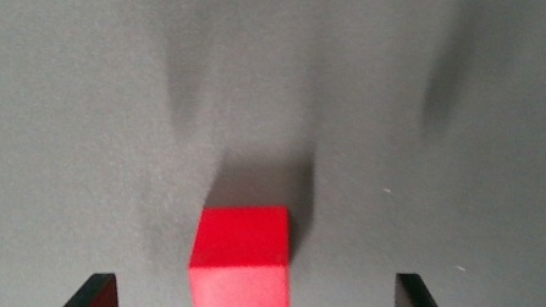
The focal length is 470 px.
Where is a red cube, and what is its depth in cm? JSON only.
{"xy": [238, 268], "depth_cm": 16.3}
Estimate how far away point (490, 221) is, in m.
0.190
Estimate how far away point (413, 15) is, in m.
0.155
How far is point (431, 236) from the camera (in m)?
0.194
